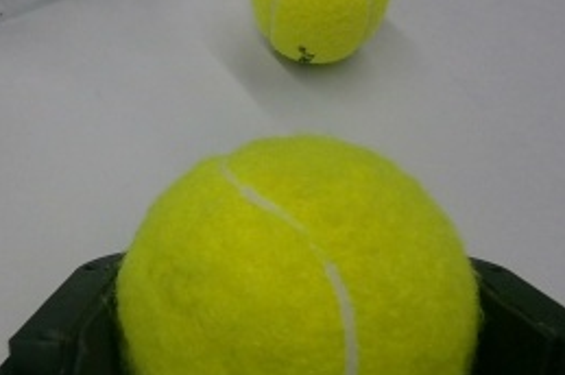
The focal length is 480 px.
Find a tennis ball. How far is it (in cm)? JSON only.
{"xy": [297, 306], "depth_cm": 6.7}
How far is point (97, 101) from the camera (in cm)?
24.1
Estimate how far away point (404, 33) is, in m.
0.268
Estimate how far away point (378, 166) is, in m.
0.079
